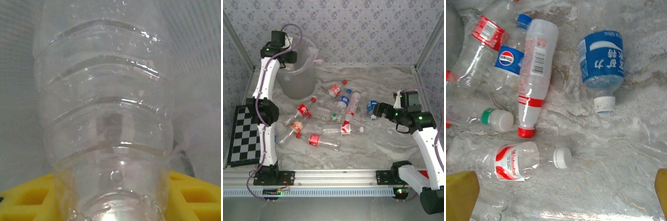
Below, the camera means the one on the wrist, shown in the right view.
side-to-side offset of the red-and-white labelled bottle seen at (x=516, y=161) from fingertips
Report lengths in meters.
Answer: Around 0.076 meters to the left.
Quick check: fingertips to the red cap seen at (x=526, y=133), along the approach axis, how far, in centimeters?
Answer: 20.5 centimeters.
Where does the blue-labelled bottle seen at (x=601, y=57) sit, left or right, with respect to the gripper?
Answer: Right, no doubt.
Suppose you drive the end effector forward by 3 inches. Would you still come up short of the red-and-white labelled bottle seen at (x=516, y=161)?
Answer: Yes.
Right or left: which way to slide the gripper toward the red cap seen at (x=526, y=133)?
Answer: Hmm, left.
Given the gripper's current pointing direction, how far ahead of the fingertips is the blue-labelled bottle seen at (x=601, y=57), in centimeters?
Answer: I'd say 18.3 centimeters.
